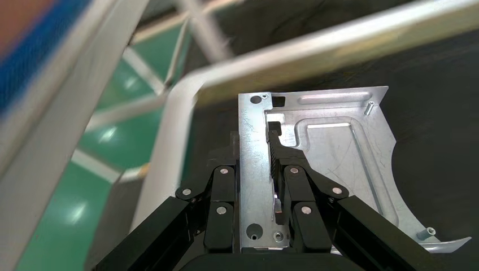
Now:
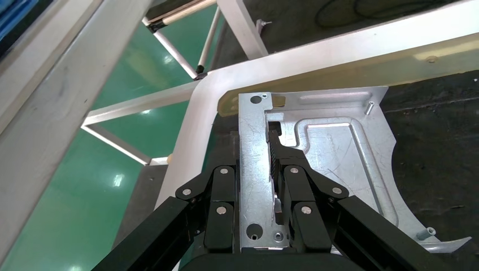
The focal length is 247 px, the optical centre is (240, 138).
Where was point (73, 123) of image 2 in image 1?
[93, 95]
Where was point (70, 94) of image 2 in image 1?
[91, 73]
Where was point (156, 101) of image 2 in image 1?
[132, 106]
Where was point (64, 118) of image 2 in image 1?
[88, 90]
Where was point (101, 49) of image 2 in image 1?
[110, 43]
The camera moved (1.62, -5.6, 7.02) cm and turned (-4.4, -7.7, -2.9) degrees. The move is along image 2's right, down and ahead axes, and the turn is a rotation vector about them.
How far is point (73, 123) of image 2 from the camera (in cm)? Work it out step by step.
Same point in image 1: (93, 95)
Lens distortion: small
Corrected for the turn = (93, 95) rotated by (4.4, 7.7, 2.9) degrees = (135, 72)
Shift in x = 135 - 73 = 62 px
Pixels from centre = 135 - 240 = -105 px
Depth = (focal length · move right - pixels from centre · move ahead) / shift = (247 · 1.62 - (-105) · 7.02) / 62 = (400.14 - (-737.1)) / 62 = 1137.24 / 62 = 18.3 cm
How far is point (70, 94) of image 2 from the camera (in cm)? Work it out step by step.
Same point in image 1: (91, 73)
Lens distortion: small
Corrected for the turn = (91, 73) rotated by (4.4, 7.7, 2.9) degrees = (134, 51)
Shift in x = 134 - 70 = 64 px
Pixels from centre = 134 - 240 = -106 px
Depth = (focal length · move right - pixels from centre · move ahead) / shift = (247 · 1.62 - (-106) · 7.02) / 64 = (400.14 - (-744.12)) / 64 = 1144.26 / 64 = 17.9 cm
